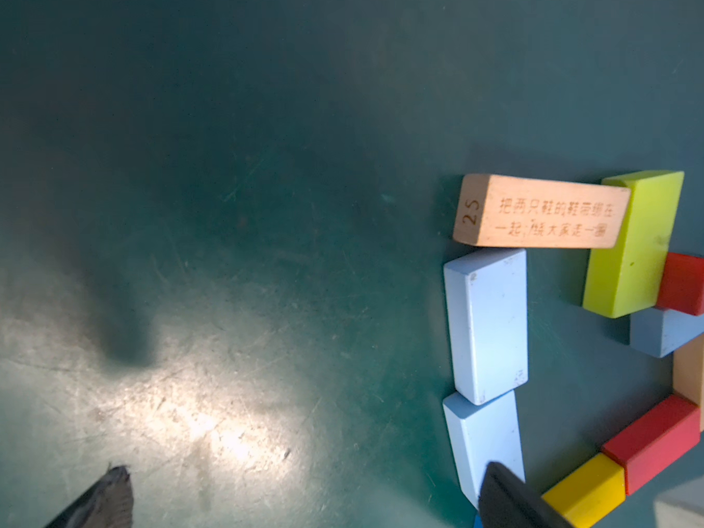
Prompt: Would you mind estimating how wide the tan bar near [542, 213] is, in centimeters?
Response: 2.5 cm, roughly.

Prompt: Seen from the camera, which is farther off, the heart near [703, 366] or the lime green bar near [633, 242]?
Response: The heart is further away.

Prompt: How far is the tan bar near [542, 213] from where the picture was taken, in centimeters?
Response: 13.3 cm, roughly.

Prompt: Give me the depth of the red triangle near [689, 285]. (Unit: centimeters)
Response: The depth is 15.5 cm.

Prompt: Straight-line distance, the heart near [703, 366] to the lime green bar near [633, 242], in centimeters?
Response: Around 11.0 cm, point to point.

